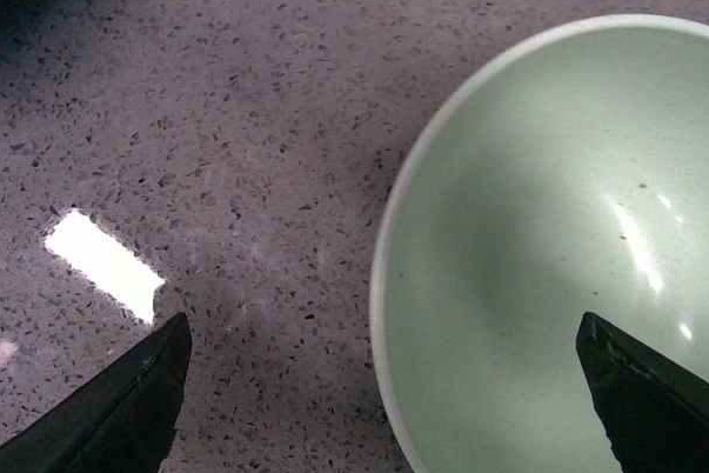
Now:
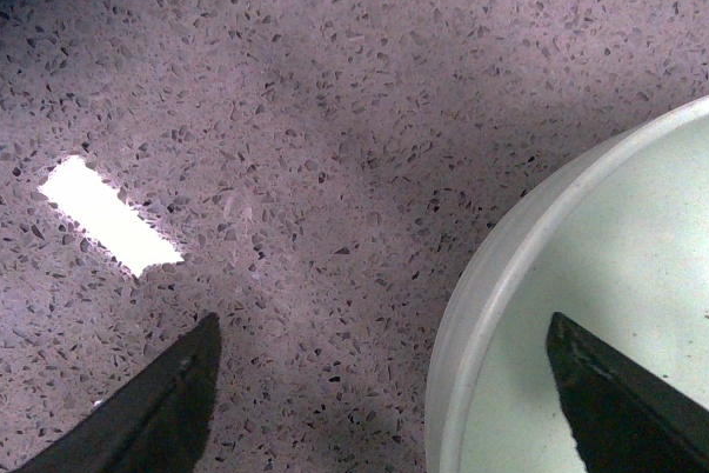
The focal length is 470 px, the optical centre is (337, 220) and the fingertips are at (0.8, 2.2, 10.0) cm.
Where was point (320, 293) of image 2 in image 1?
[290, 244]
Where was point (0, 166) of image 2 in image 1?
[21, 160]
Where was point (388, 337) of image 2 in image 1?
[351, 277]
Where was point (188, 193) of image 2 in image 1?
[174, 170]
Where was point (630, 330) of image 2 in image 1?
[558, 254]
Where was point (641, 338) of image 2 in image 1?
[569, 261]
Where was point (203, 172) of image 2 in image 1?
[185, 151]
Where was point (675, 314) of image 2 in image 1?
[595, 238]
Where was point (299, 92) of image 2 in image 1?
[257, 81]
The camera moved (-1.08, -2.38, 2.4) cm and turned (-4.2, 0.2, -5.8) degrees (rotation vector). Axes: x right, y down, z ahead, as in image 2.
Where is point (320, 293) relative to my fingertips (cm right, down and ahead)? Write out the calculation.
Same point in image 1: (290, 244)
Lens distortion: small
Corrected for the turn = (290, 244) rotated by (4.2, -0.2, 5.8) degrees = (288, 205)
Shift in y = 205 - 293 = -88 px
Pixels from centre = 205 - 220 = -15 px
Depth = (focal length · move down - pixels from centre · move ahead) / shift = (470 · (-2.38) - (-15) · 2.4) / (-88) = (-1118.6 - (-36)) / (-88) = -1082.6 / (-88) = 12.3 cm
Right of the camera = (x - centre x) · depth / focal length = (320 - 337) · 12.3 / 470 = -0.4 cm
Down from the camera = (y - centre y) · depth / focal length = (293 - 220) · 12.3 / 470 = 1.9 cm
Offset = (right, down, depth) - fingertips = (-0.4, 1.9, 12.3) - (0.8, 2.2, 10.0) = (-1.2, -0.3, 2.3) cm
Between the fingers? no
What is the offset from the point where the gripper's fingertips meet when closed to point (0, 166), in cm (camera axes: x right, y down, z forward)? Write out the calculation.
Same point in image 1: (21, 160)
Lens distortion: small
Corrected for the turn = (21, 160) rotated by (4.2, -0.2, 5.8) degrees = (24, 92)
Shift in y = 92 - 166 = -74 px
Pixels from centre = 92 - 220 = -128 px
Depth = (focal length · move down - pixels from centre · move ahead) / shift = (470 · (-2.38) - (-128) · 2.4) / (-74) = (-1118.6 - (-307.2)) / (-74) = -811.4 / (-74) = 11.0 cm
Right of the camera = (x - centre x) · depth / focal length = (0 - 337) · 11.0 / 470 = -7.9 cm
Down from the camera = (y - centre y) · depth / focal length = (166 - 220) · 11.0 / 470 = -1.3 cm
Offset = (right, down, depth) - fingertips = (-7.9, -1.3, 11.0) - (0.8, 2.2, 10.0) = (-8.7, -3.5, 1.0) cm
Between the fingers? no
